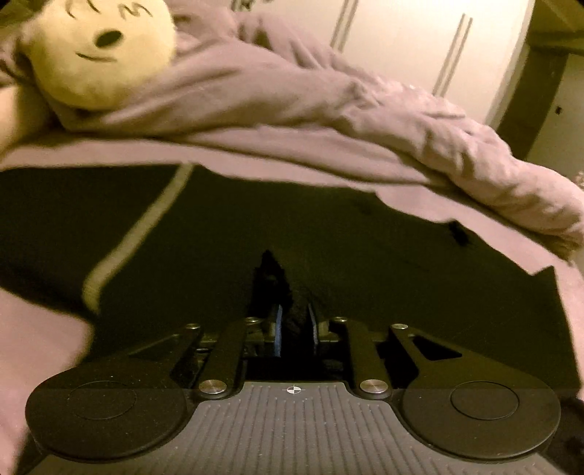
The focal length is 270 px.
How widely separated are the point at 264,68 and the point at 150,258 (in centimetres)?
36.6

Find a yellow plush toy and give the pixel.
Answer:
(98, 50)

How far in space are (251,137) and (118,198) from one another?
0.757 ft

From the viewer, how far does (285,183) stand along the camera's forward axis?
31.6 cm

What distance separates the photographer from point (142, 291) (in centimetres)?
15.8

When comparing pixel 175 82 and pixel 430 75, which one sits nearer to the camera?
pixel 175 82

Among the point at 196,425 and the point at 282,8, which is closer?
the point at 196,425

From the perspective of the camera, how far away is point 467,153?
41.5 centimetres

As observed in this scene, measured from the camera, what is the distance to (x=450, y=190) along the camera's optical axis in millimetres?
479

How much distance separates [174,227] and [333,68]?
579 mm

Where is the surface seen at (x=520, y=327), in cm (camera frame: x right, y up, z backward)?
(27.3, -10.4, -23.2)

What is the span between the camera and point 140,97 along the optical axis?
323 mm

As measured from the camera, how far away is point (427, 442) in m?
0.039

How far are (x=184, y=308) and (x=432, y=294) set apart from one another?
0.730 feet

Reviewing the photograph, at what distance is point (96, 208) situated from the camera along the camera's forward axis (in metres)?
0.197

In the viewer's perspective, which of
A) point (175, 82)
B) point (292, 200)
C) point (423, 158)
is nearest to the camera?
point (292, 200)

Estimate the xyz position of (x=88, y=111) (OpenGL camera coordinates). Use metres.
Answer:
(-0.323, 0.205, -0.302)

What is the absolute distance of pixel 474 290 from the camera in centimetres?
26.4
